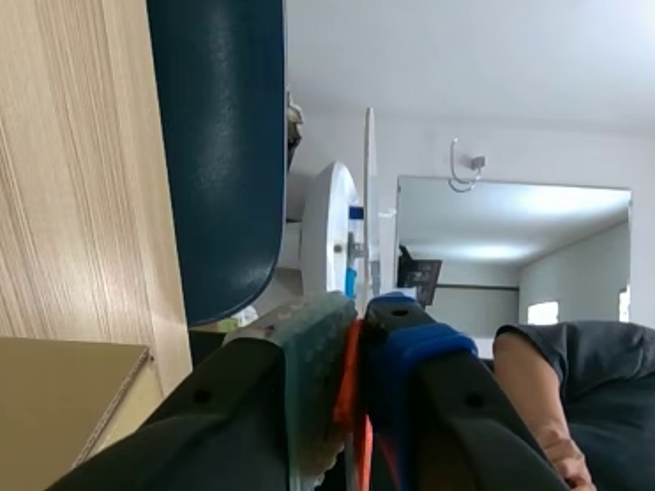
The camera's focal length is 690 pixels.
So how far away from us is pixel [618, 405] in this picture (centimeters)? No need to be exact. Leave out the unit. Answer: 106
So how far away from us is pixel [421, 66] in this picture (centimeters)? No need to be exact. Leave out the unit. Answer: 229
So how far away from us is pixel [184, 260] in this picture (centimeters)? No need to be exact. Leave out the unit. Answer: 59
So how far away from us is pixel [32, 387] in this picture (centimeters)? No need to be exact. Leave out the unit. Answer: 19
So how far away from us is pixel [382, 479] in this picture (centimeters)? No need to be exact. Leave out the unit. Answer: 105
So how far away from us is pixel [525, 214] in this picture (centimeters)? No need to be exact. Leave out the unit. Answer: 295
